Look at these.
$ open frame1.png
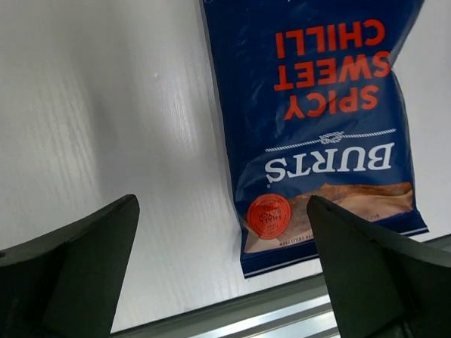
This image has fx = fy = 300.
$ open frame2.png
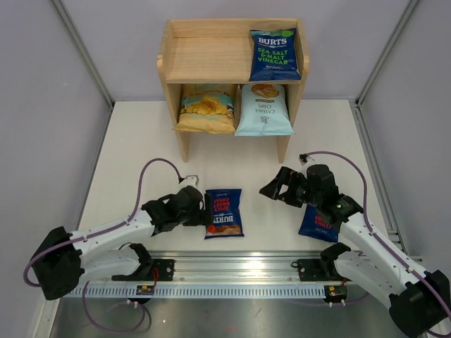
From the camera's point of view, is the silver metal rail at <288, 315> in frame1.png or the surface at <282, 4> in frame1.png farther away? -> The silver metal rail at <288, 315> in frame1.png is further away.
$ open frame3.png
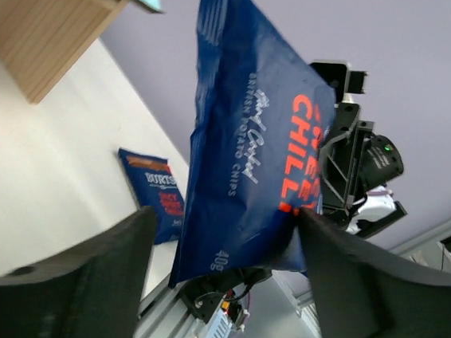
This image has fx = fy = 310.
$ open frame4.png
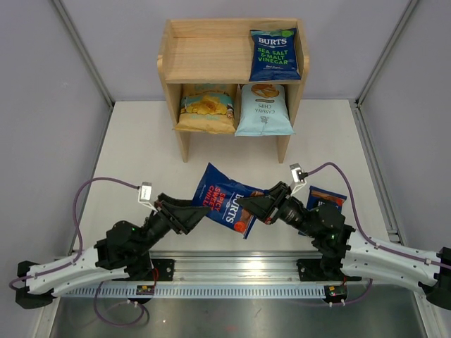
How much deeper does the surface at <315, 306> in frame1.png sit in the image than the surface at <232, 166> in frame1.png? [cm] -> By about 6.3 cm.
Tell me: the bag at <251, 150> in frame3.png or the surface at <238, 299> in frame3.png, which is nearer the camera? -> The bag at <251, 150> in frame3.png is closer.
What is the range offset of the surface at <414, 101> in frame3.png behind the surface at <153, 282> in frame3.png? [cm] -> The surface at <414, 101> in frame3.png sits 22.4 cm further back.
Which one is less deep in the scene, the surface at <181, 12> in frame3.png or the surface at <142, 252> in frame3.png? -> The surface at <142, 252> in frame3.png, I think.
